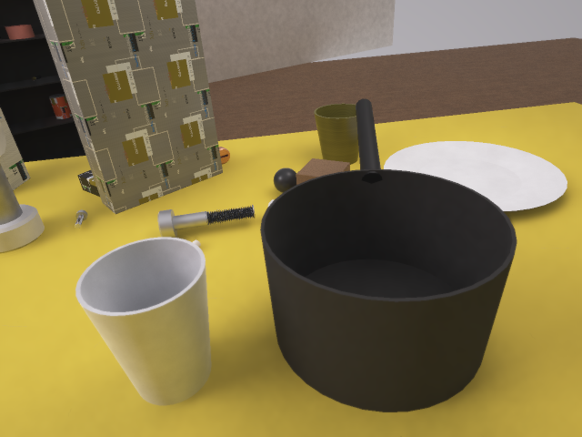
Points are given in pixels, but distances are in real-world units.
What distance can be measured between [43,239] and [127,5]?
33.7 centimetres

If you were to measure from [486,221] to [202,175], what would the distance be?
477 millimetres

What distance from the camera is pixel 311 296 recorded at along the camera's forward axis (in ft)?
0.898

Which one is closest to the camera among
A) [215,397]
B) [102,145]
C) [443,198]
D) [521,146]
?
[215,397]

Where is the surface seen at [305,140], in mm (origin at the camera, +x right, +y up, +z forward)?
(29, 162, 840)

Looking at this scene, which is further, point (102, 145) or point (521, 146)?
point (521, 146)

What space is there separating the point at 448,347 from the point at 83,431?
0.922 ft

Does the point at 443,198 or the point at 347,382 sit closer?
the point at 347,382

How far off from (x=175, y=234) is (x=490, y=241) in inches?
14.92

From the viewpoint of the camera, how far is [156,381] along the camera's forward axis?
305 mm

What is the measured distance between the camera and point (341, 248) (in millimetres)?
460

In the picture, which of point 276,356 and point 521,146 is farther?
point 521,146

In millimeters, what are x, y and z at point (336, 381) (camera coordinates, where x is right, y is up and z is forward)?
(34, -124, 307)

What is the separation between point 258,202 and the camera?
24.29 inches

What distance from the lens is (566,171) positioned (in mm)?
640

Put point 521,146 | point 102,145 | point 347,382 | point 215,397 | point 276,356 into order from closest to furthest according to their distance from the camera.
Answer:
point 347,382, point 215,397, point 276,356, point 102,145, point 521,146

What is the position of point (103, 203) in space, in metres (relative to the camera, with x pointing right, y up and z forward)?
(-0.300, 0.024, 0.646)

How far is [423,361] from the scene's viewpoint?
0.279 m

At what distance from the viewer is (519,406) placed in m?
0.306

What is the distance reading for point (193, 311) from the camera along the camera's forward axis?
0.290 metres

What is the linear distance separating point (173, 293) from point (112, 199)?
1.017ft

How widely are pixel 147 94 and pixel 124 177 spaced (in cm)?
12.6

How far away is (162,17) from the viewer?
561 millimetres
